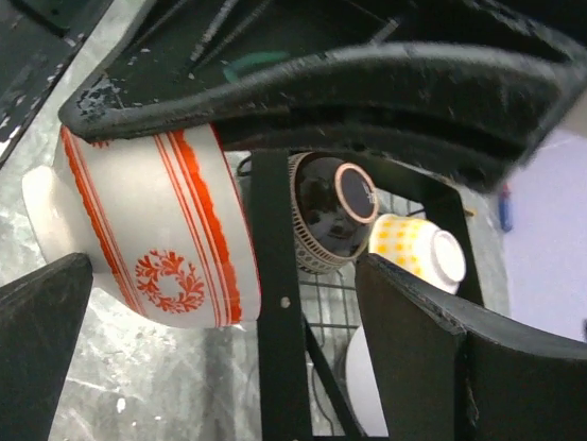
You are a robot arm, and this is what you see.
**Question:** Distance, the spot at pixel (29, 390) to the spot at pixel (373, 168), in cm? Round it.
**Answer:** ~42 cm

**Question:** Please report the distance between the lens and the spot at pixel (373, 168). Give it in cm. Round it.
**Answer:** ~49 cm

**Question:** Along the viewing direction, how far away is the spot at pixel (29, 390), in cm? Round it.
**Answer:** ~10 cm

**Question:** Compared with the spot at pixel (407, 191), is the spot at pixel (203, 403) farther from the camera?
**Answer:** No

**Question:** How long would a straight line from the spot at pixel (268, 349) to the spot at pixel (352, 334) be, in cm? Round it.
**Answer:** ~13 cm

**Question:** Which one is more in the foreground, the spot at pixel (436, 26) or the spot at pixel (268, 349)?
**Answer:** The spot at pixel (436, 26)

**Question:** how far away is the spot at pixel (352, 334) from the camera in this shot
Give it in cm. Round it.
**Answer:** ~44 cm

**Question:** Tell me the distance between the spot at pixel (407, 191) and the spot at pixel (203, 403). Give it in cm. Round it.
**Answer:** ~35 cm

